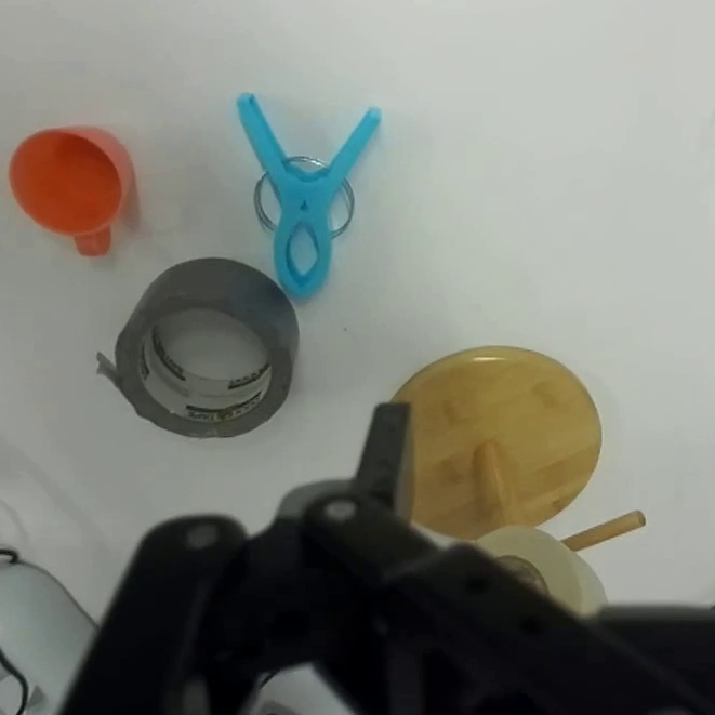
Q1. Is the tape at (194, 405)'s width bigger than 0.05m?
(a) No
(b) Yes
A1. (b)

Q2. Compute the depth of the tape at (194, 405) in camera coordinates.
(a) 0.053m
(b) 0.238m
(c) 0.112m
(d) 0.505m
A2. (d)

Q3. Where along the depth axis is the blue clamp, counting from the camera?
(a) 0.456m
(b) 0.652m
A3. (a)

